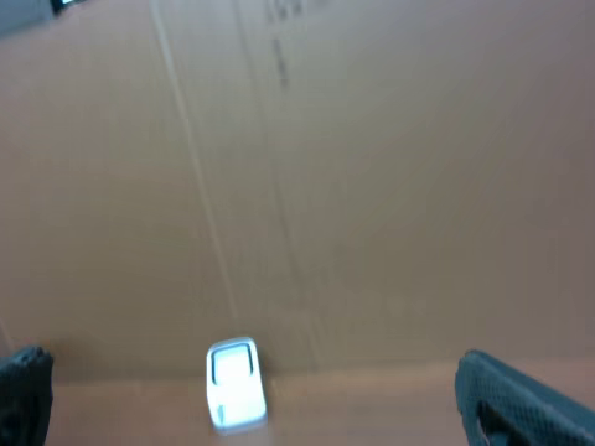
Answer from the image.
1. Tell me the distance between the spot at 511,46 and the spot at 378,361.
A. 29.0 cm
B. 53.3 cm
B.
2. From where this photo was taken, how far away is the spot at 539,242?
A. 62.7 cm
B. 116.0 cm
A.
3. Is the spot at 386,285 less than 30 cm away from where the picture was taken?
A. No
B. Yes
A.
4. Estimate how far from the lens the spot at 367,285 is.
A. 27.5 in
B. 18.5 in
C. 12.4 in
A.
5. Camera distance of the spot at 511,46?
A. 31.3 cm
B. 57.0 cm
B.
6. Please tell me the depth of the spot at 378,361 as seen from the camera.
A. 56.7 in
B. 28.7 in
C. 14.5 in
B.
